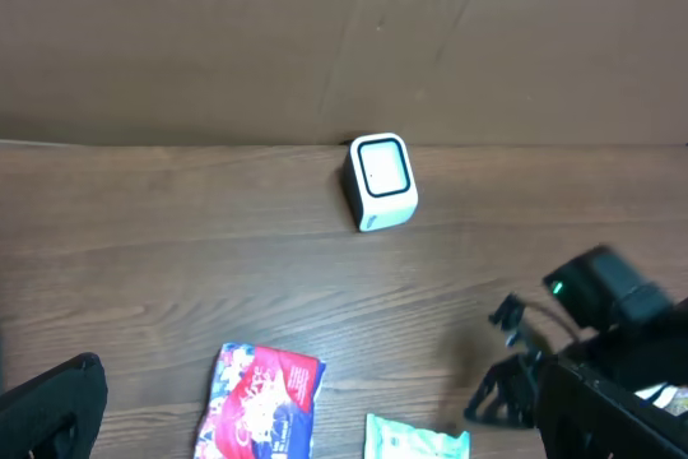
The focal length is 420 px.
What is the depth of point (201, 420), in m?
0.486
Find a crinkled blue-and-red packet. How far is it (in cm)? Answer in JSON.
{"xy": [258, 420], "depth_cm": 43.3}
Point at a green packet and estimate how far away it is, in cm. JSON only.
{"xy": [396, 440], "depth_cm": 50.7}
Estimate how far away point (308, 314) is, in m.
0.567
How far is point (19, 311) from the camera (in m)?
0.503
